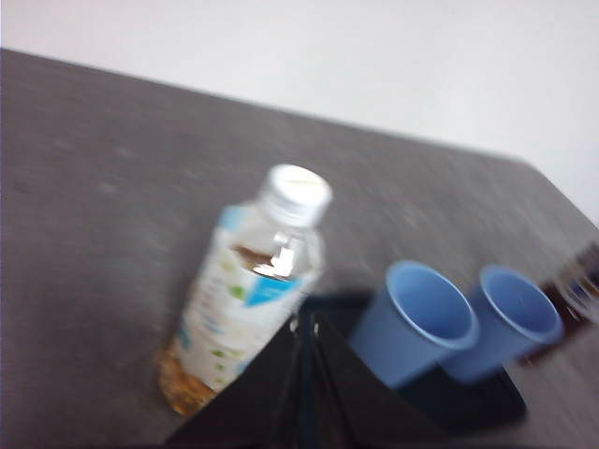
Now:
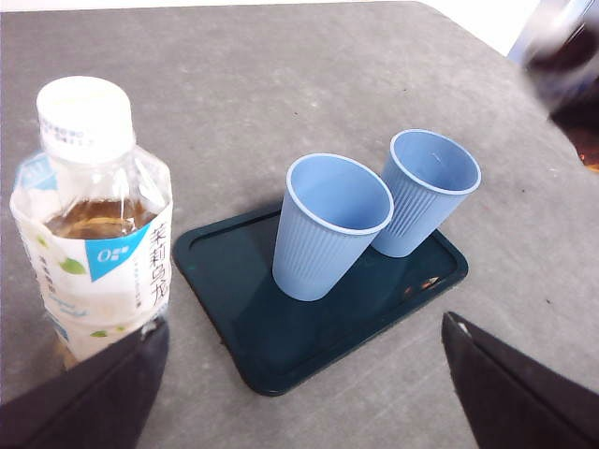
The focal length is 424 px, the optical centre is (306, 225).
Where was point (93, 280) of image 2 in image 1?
[246, 306]
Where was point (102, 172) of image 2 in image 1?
[284, 232]
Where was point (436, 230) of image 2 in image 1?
[503, 370]
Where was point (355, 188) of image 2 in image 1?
[440, 304]
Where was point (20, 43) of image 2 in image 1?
[195, 113]
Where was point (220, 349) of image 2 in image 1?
hidden
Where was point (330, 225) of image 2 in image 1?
[415, 326]
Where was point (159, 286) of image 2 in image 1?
hidden
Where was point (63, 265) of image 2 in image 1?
[230, 288]
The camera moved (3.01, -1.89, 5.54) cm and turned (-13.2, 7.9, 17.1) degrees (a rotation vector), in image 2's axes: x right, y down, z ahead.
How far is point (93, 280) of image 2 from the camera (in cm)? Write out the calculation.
In image 1: (246, 306)
Lens distortion: small
With the camera's turn undone = (246, 306) rotated by (13.2, -7.9, -17.1) degrees = (200, 232)
Parallax in x = 200 - 93 = 107 px
Pixels from centre = 200 - 306 = -106 px
Depth = (focal length * move right - pixels from centre * move ahead) / parallax = (424 * 3.01 - (-106) * 5.54) / 107 = (1276.24 - (-587.24)) / 107 = 1863.48 / 107 = 17.4 cm
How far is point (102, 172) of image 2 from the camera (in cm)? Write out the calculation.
In image 1: (284, 232)
Lens distortion: small
With the camera's turn undone = (284, 232) rotated by (13.2, -7.9, -17.1) degrees = (212, 149)
Parallax in x = 212 - 102 = 110 px
Pixels from centre = 212 - 306 = -94 px
Depth = (focal length * move right - pixels from centre * move ahead) / parallax = (424 * 3.01 - (-94) * 5.54) / 110 = (1276.24 - (-520.76)) / 110 = 1797 / 110 = 16.3 cm
